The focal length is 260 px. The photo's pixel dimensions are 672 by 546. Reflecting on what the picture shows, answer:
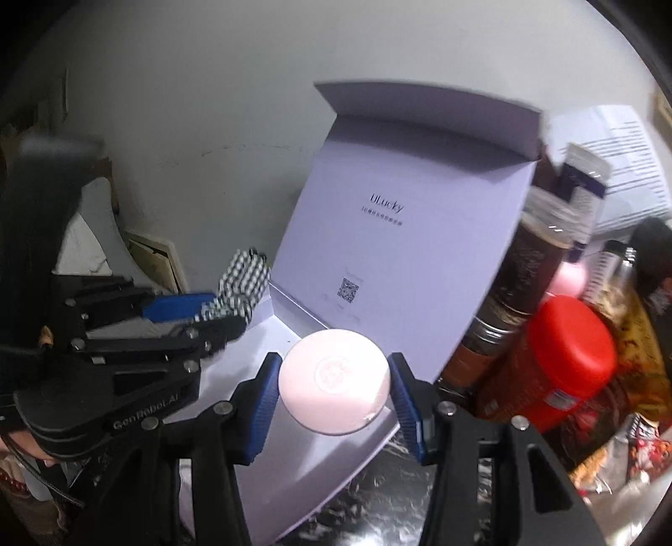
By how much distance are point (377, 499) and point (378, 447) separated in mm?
68

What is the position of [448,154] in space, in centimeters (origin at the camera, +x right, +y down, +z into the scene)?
(10.1, -11.9, 18.7)

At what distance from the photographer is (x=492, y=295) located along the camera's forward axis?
0.203 meters

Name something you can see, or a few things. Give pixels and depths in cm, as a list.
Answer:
- round pink disc [334, 389]: 10.2 cm
- cloth [242, 282]: 18.0 cm

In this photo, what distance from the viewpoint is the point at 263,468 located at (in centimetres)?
19.5

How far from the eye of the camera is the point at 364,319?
237 millimetres

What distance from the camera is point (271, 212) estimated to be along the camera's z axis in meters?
0.458

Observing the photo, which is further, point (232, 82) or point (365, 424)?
point (232, 82)

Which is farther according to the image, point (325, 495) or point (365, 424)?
point (325, 495)

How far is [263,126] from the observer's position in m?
0.363

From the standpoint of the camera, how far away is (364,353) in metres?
0.112

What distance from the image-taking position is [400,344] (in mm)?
216

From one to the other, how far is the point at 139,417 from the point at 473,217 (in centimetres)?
23.6

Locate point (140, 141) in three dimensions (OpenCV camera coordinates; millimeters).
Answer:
(-561, -435, 499)

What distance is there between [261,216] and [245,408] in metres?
0.452

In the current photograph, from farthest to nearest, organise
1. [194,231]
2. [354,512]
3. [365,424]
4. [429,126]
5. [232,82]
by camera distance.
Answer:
1. [194,231]
2. [232,82]
3. [429,126]
4. [354,512]
5. [365,424]

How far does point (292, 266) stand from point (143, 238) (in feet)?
2.676

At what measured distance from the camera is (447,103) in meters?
0.151
